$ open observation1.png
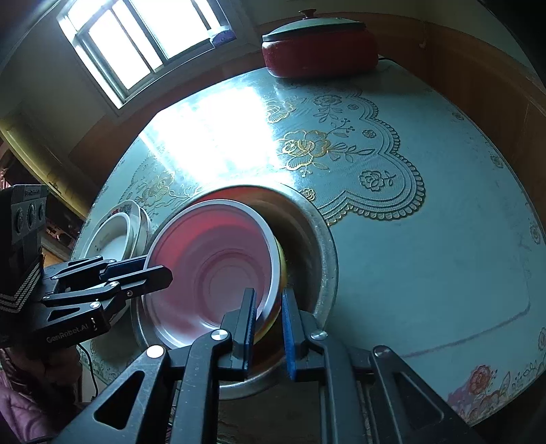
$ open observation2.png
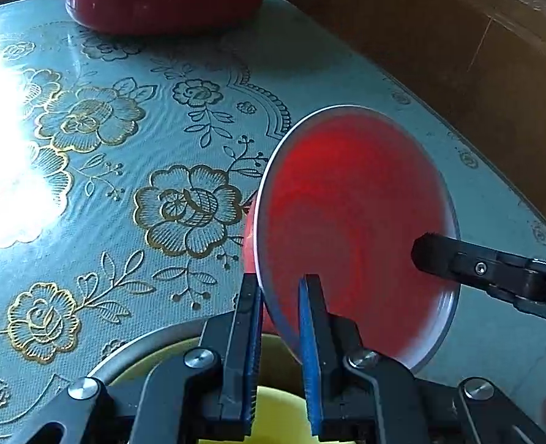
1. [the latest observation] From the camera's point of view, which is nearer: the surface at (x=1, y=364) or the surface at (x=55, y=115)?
The surface at (x=1, y=364)
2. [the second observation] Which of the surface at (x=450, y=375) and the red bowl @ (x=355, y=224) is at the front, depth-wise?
The red bowl @ (x=355, y=224)
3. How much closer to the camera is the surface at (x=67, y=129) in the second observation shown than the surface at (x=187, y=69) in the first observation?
67.9 centimeters
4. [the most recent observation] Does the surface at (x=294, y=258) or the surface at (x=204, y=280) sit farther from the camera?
The surface at (x=204, y=280)
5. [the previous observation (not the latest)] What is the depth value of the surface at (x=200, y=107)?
About 53.2 centimeters
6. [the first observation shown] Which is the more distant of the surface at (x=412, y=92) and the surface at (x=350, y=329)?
The surface at (x=412, y=92)
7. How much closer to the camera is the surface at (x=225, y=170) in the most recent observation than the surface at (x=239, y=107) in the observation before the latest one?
9.7 centimeters
